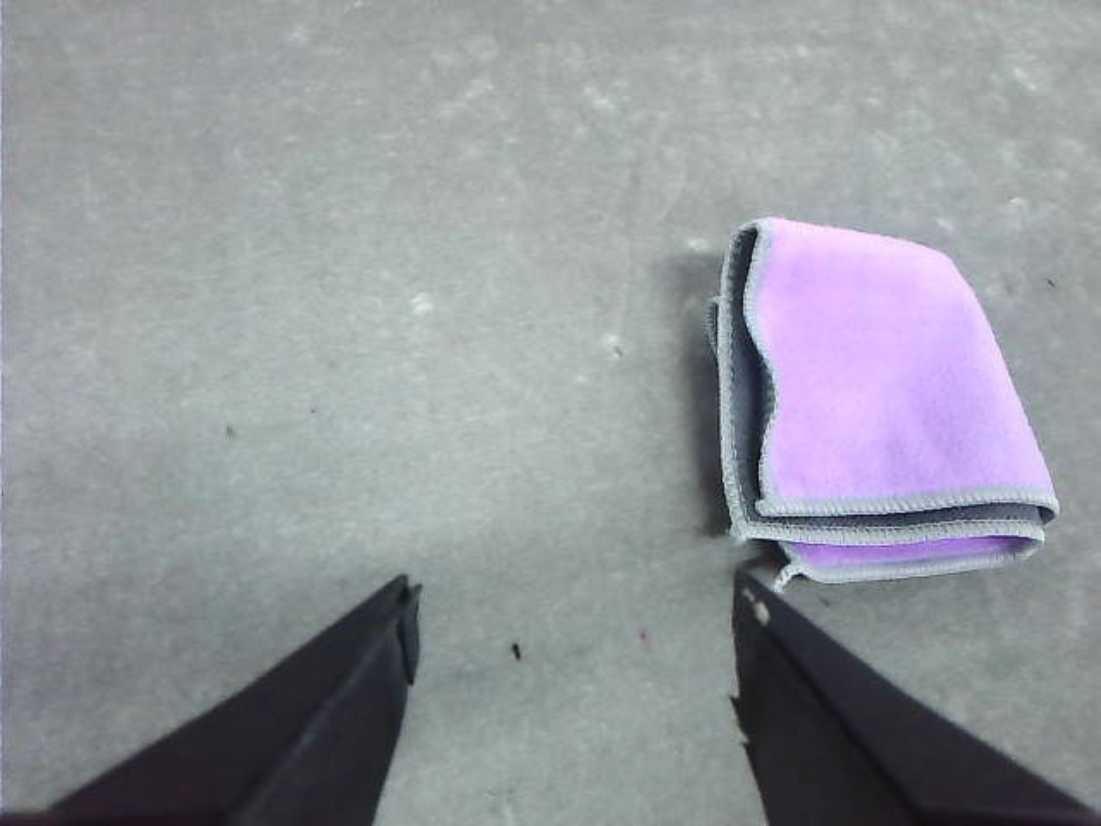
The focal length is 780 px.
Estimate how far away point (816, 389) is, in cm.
30.5
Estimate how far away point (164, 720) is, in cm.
23.4
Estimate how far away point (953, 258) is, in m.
0.370
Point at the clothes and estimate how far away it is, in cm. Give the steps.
Position in the image: (881, 396)
Endpoints: (870, 234), (896, 578)
Apparent size = sqrt((896 - 870)^2 + (578 - 234)^2) = 345 px
Actual size: about 13.2 cm
Distance from the camera = focal length * actual size / apparent size = 780 * 13.2 / 345 = 29.8 cm
